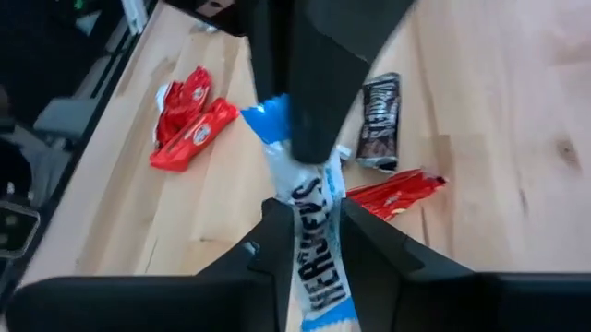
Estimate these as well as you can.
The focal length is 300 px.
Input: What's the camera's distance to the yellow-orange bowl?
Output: I can't spot any yellow-orange bowl.
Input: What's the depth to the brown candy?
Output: 9 inches.
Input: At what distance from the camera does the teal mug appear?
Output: This photo doesn't show any teal mug.
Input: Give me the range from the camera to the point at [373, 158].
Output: 8 inches.
